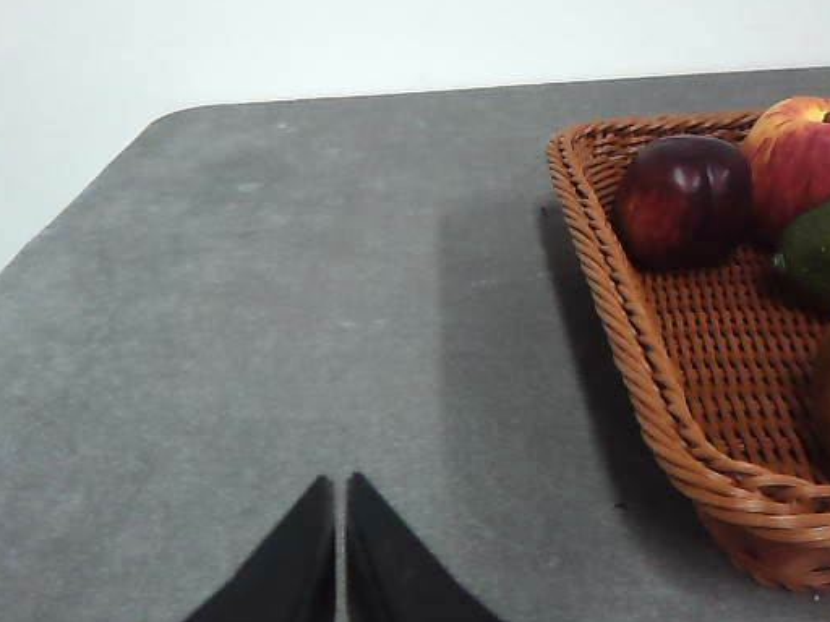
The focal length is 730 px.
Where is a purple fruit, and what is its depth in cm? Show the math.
Pixel: (684, 200)
Edges: (681, 135), (681, 269)
Apparent size = 269 - 135 = 134 px
Physical size ≈ 6.4 cm
Depth = focal length × physical size / apparent size = 730 × 6.4 / 134 = 34.9 cm
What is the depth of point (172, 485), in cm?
29.3
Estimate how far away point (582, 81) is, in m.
0.696
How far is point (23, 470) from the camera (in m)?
0.309
